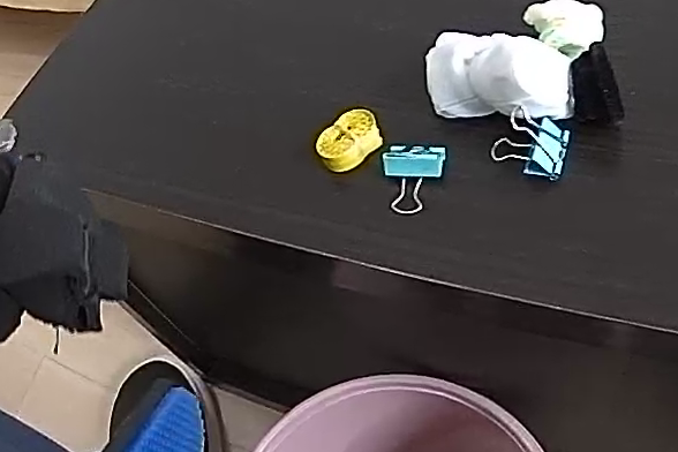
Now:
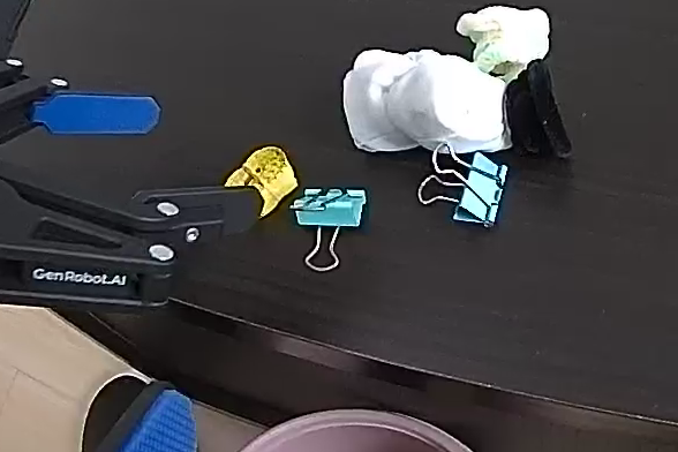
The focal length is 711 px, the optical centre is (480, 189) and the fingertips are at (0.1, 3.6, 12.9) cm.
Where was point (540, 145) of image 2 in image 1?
[599, 113]
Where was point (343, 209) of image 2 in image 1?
[425, 162]
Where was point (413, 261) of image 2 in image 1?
[489, 206]
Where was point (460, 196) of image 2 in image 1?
[530, 154]
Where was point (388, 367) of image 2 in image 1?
[470, 293]
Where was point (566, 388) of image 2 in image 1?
[626, 311]
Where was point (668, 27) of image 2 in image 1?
out of view
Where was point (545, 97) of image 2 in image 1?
[606, 71]
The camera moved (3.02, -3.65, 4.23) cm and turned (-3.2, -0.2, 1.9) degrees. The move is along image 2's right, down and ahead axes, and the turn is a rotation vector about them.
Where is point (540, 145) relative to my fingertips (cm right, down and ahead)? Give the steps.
Same point in image 1: (599, 113)
Lens distortion: small
Corrected for the turn = (599, 113) rotated by (3.2, 0.2, -1.9) degrees = (599, 69)
Parallax in y = 69 - 145 = -76 px
Pixels from centre = 69 - 189 = -120 px
Depth = (focal length × move down - pixels from centre × move ahead) / parallax = (711 × (-3.65) - (-120) × 4.23) / (-76) = (-2595.15 - (-507.6)) / (-76) = -2087.55 / (-76) = 27.5 cm
Right of the camera = (x - centre x) × depth / focal length = (540 - 480) × 27.5 / 711 = 2.3 cm
Down from the camera = (y - centre y) × depth / focal length = (145 - 189) × 27.5 / 711 = -1.7 cm
Offset = (right, down, depth) - fingertips = (2.3, -1.7, 27.5) - (0.1, 3.6, 12.9) = (2.2, -5.3, 14.6) cm
Between the fingers? no
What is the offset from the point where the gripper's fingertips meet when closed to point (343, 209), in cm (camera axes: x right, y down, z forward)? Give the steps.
Same point in image 1: (425, 162)
Lens distortion: small
Corrected for the turn = (425, 162) rotated by (3.2, 0.2, -1.9) degrees = (426, 124)
Parallax in y = 124 - 209 = -85 px
Pixels from centre = 124 - 189 = -65 px
Depth = (focal length × move down - pixels from centre × move ahead) / parallax = (711 × (-3.65) - (-65) × 4.23) / (-85) = (-2595.15 - (-274.95)) / (-85) = -2320.2 / (-85) = 27.3 cm
Right of the camera = (x - centre x) × depth / focal length = (343 - 480) × 27.3 / 711 = -5.3 cm
Down from the camera = (y - centre y) × depth / focal length = (209 - 189) × 27.3 / 711 = 0.8 cm
Offset = (right, down, depth) - fingertips = (-5.3, 0.8, 27.3) - (0.1, 3.6, 12.9) = (-5.4, -2.8, 14.4) cm
Between the fingers? no
